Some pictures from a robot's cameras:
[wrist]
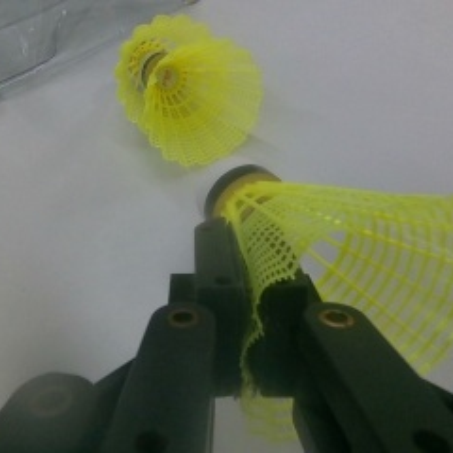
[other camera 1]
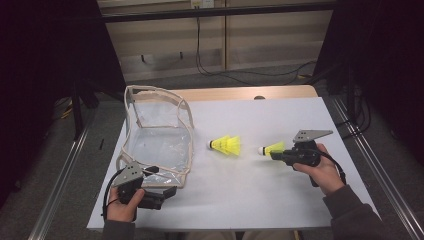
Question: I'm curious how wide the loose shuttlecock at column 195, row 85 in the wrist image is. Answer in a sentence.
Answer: The width of the loose shuttlecock at column 195, row 85 in the wrist image is 0.082 metres.

